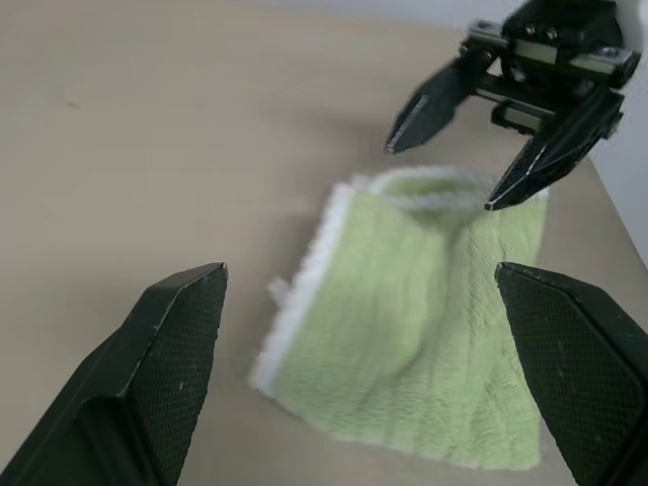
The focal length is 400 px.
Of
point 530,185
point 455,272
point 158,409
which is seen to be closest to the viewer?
point 158,409

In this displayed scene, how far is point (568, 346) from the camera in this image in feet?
0.241

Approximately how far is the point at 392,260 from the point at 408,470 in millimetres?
115

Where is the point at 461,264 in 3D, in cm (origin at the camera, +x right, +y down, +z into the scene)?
(8.3, 1.2, 24.3)

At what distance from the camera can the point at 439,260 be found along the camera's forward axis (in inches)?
9.66

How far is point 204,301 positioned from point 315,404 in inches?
4.77

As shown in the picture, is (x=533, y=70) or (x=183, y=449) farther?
(x=533, y=70)

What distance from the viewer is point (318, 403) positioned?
0.189 metres

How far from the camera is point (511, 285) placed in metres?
0.097

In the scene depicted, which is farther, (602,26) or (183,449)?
(602,26)

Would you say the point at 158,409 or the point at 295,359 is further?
the point at 295,359

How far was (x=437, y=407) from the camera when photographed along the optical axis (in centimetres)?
18.9

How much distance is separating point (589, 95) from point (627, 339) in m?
0.151

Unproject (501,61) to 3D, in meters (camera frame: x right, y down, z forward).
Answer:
(0.093, -0.096, 0.206)

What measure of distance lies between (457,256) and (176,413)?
20.8 centimetres

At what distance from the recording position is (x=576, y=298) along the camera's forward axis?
7.4cm

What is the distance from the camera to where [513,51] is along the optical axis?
0.193 m

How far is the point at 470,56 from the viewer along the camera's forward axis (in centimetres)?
20.7

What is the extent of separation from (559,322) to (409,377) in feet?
0.433

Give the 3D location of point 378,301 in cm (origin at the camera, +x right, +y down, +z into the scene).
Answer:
(3.1, 3.2, 22.7)

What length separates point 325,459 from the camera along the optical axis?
174mm

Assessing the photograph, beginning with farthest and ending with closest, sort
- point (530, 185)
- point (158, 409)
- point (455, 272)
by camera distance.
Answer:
point (455, 272), point (530, 185), point (158, 409)

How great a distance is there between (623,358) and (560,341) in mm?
16
